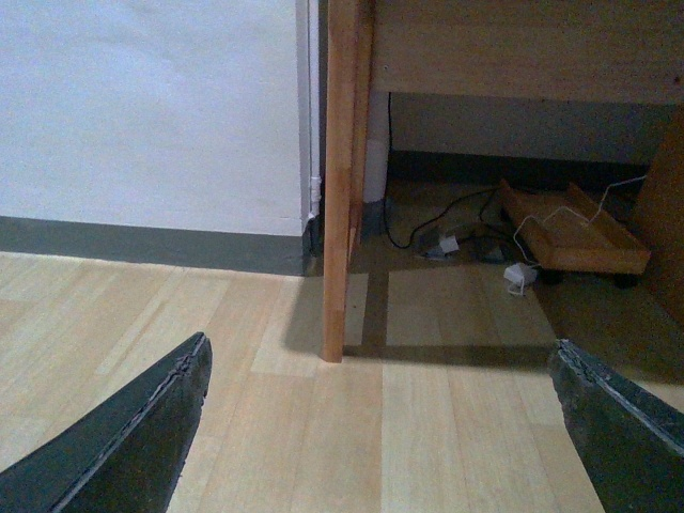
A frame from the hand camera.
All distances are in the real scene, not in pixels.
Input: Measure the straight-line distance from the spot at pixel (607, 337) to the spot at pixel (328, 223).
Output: 65.4 cm or so.
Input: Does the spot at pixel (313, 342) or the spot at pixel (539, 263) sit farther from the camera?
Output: the spot at pixel (539, 263)
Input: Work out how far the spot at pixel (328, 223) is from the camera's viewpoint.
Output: It's roughly 65.9 cm from the lens.
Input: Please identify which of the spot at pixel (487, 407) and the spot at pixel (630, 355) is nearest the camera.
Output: the spot at pixel (487, 407)
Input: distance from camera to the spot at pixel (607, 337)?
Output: About 88.3 cm from the camera.
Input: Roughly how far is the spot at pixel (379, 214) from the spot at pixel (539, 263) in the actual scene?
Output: Estimated: 46.9 cm.
